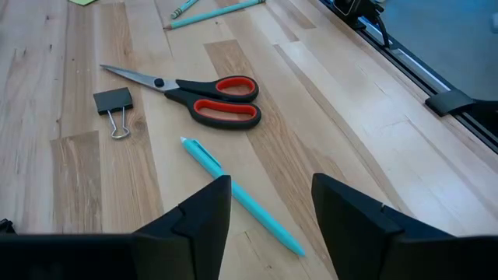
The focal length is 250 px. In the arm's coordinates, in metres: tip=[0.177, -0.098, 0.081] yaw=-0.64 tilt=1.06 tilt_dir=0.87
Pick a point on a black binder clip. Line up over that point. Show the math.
Black binder clip: at (113, 103)
Spot straight below the gripper: (252, 253)
Error right in the image ≈ -0.140 m
Error up in the image ≈ 0.134 m
Image right, in the arm's axes = (cos(yaw), sin(yaw)) = (cos(-0.64), sin(-0.64)) = (0.802, -0.597)
Image up, in the arm's axes = (-sin(yaw), cos(yaw)) = (0.597, 0.802)
Move = error right × image right + error up × image up = -0.140 × (0.802, -0.597) + 0.134 × (0.597, 0.802) = (-0.032, 0.191) m
New position = tip + move = (0.177, -0.098) + (-0.032, 0.191) = (0.145, 0.093) m
Distance to move = √((-0.032)² + 0.191²) = 0.194 m
Lined up to begin with (within 0.02 m)? 0.194 ≥ 0.02, so no
